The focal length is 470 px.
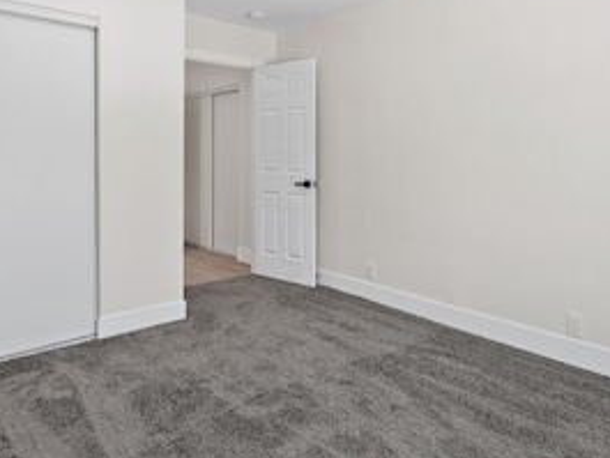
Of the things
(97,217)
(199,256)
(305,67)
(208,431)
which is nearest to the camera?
(208,431)

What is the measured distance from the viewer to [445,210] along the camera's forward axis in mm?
3437

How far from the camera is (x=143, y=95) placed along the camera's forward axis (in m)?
3.34

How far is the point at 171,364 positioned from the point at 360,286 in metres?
1.77

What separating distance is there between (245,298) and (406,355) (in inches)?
65.4

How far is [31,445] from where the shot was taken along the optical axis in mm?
2211

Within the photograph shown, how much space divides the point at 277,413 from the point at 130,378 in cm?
91

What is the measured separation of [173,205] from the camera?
3596 millimetres

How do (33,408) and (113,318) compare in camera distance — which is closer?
(33,408)

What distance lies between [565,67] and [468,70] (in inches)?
26.7

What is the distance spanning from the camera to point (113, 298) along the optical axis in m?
3.42

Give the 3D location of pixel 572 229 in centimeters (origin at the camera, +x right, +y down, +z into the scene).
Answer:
(163, -3, 273)

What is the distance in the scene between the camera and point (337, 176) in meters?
4.28

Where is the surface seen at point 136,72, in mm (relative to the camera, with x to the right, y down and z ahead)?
(-1151, -1139, 3287)

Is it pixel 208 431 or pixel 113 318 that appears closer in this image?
pixel 208 431

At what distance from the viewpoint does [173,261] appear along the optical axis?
12.0 feet

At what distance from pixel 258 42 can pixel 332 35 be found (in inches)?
34.8

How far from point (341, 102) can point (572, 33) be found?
2.02 metres

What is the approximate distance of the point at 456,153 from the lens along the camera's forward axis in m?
3.30

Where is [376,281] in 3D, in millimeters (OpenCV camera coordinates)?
(641, 393, 4040)

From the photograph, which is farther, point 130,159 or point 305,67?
point 305,67

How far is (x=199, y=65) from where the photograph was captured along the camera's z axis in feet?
19.0

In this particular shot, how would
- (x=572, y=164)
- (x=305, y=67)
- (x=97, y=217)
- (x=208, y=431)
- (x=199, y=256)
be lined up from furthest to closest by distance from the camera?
(x=199, y=256) → (x=305, y=67) → (x=97, y=217) → (x=572, y=164) → (x=208, y=431)
